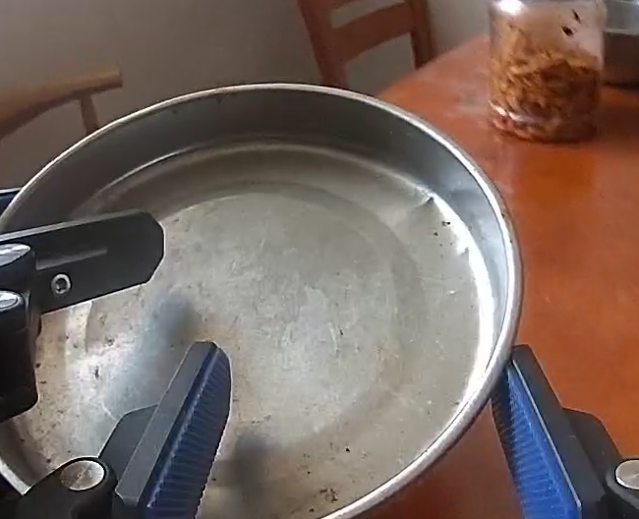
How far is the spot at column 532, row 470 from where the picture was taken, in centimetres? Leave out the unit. 9.1
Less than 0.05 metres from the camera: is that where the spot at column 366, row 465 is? No.
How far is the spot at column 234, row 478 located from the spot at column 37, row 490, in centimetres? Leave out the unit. 5.8
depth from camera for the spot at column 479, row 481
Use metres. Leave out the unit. 0.230
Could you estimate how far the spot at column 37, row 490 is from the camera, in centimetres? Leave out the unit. 7.6
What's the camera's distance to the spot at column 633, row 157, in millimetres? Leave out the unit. 424
